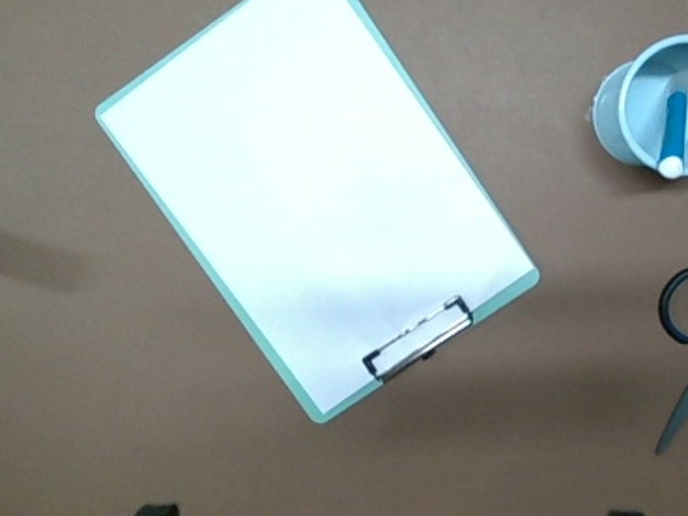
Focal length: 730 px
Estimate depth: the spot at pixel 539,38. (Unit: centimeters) 54.2
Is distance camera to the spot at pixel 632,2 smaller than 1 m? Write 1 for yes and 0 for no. 1
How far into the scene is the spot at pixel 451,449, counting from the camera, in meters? 0.589
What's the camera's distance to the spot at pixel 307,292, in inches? 23.3
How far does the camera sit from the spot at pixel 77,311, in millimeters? 627
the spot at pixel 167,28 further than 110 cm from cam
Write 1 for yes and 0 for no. 0
